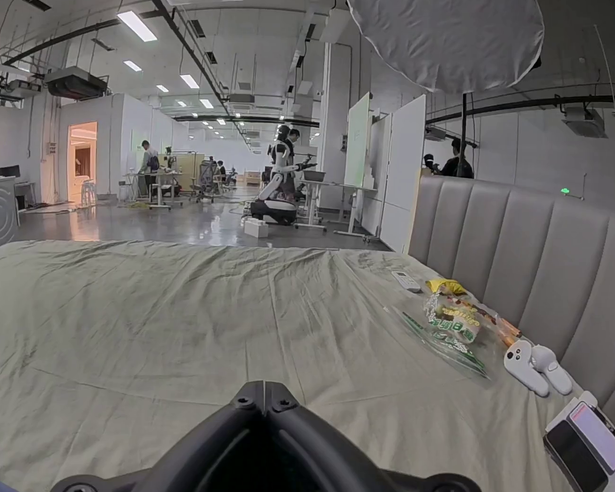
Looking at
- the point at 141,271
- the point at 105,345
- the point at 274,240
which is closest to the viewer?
the point at 105,345

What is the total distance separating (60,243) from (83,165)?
23.912 feet

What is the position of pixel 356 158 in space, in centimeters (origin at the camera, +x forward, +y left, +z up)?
(414.2, -79.8, 139.5)

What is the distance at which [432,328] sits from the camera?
0.511 m

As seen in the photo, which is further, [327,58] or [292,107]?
[292,107]

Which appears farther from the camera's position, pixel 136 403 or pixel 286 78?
pixel 286 78

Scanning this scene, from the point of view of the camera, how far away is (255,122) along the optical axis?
6.938 metres

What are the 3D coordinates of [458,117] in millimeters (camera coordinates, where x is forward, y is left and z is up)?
(7355, -5018, 4201)

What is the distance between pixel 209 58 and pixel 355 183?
5.923 m

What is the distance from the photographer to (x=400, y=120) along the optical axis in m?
2.996

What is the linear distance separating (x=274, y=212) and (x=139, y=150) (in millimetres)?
5181

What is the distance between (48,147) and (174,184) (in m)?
3.939

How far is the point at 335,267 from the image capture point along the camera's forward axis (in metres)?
0.883

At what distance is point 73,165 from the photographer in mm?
5309

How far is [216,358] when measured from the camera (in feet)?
1.223

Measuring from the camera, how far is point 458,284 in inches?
29.26

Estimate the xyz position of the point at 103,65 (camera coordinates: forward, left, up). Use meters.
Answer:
(4.718, 5.150, 5.122)

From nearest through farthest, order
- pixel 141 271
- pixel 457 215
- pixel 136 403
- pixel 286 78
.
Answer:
pixel 136 403 < pixel 141 271 < pixel 457 215 < pixel 286 78

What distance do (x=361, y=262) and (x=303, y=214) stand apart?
3.743 m

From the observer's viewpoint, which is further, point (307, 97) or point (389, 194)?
point (307, 97)

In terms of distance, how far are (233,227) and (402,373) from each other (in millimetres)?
3626

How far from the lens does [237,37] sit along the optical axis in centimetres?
551.4

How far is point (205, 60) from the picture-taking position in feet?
20.074
